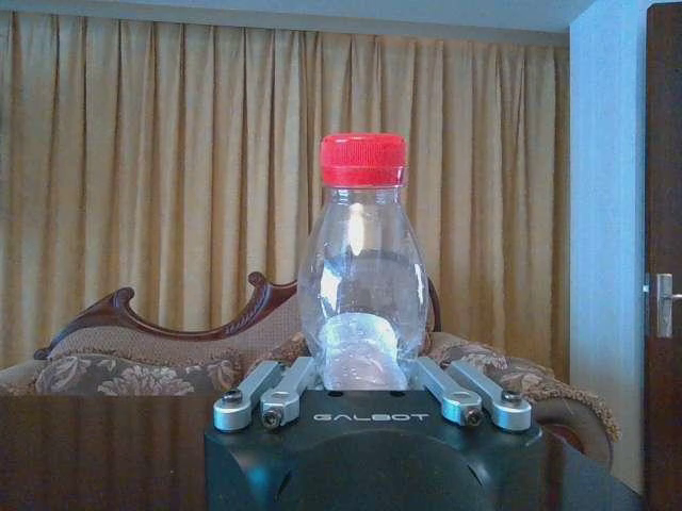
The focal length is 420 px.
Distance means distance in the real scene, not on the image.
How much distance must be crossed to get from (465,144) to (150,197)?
1.83 meters

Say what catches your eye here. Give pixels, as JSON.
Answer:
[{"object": "bottle", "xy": [362, 277]}]

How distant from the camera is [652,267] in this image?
5.091ft

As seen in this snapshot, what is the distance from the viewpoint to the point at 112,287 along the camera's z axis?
2.27m

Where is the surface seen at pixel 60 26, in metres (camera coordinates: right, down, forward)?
(-1.516, -1.277, 2.268)

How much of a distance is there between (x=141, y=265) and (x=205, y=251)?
352 millimetres

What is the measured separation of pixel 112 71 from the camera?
2.29 m

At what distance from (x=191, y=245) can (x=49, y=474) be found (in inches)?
78.58

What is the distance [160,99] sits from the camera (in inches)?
91.01

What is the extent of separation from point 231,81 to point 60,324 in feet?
5.39

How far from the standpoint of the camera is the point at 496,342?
7.784 feet

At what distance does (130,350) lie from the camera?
1639mm

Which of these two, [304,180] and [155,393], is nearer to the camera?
[155,393]

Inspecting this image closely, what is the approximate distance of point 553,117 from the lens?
250.9 cm

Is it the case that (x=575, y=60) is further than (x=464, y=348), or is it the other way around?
(x=575, y=60)

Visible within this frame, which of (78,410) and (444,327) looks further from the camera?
(444,327)

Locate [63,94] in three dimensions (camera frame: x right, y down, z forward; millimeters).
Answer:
(-1495, -900, 2261)

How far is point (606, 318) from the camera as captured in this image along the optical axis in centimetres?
180.4
